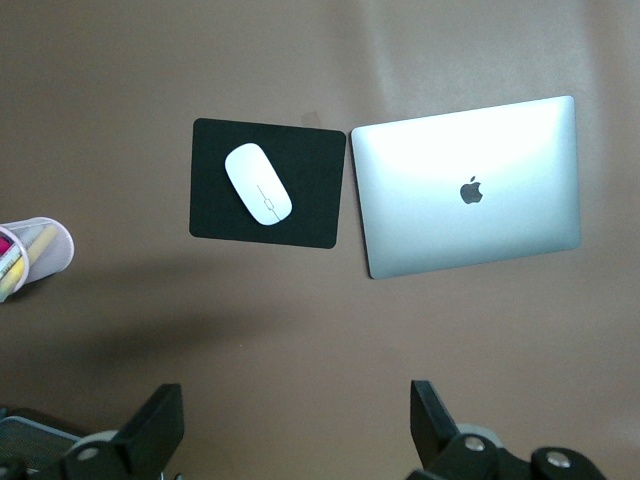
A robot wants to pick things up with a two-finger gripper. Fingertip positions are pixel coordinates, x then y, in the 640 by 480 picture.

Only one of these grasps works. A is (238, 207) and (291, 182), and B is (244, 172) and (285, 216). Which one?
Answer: A

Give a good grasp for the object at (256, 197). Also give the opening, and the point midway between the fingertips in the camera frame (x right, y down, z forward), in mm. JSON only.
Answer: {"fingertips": [[236, 199], [284, 171]], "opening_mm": 76, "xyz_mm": [-85, -80, 526]}

